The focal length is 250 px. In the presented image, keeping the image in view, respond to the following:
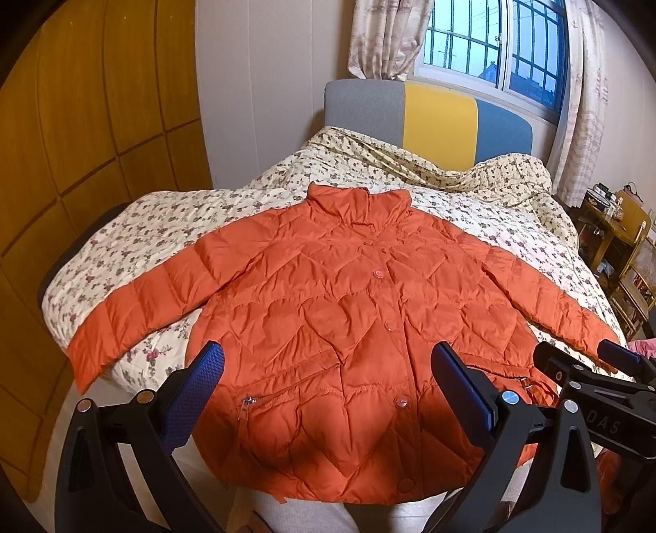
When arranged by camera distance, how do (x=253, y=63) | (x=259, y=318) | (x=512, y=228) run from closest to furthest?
(x=259, y=318), (x=512, y=228), (x=253, y=63)

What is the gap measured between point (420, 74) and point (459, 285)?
1426 mm

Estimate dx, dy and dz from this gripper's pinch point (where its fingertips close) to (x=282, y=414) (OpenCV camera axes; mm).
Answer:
(-51, 122, 120)

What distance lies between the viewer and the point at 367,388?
260mm

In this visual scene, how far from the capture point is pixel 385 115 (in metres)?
1.01

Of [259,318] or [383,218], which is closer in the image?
[259,318]

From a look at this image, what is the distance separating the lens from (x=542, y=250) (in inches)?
21.03

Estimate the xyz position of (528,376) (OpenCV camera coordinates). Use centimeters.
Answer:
(28.5, 14.4, 25.4)

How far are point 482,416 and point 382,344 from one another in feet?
0.78

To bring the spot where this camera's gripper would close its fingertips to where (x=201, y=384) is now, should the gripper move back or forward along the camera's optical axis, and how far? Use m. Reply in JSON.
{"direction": "back", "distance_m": 0.046}

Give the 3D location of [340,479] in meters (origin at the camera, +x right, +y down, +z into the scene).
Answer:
(0.013, 0.217, 0.205)

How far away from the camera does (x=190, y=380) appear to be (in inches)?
3.06

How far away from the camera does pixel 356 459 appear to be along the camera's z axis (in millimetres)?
213

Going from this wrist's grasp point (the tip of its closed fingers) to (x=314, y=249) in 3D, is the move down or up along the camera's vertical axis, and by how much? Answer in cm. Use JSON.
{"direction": "up", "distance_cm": 7.8}

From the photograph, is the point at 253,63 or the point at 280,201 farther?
the point at 253,63

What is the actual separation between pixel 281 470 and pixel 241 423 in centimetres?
7.1

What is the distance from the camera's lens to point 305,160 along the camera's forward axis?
35.97 inches

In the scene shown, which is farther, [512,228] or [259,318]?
[512,228]

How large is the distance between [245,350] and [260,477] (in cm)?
16.3

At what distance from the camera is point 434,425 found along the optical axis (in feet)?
0.75

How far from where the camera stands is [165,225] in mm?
580

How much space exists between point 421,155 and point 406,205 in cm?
71.5

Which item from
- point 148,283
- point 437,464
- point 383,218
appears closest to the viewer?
point 437,464

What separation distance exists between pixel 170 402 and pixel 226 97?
187.2 centimetres

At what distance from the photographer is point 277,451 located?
225 mm

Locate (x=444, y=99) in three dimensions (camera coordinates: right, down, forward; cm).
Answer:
(57.3, -86.0, 92.9)

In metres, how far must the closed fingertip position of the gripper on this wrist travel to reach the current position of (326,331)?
0.18
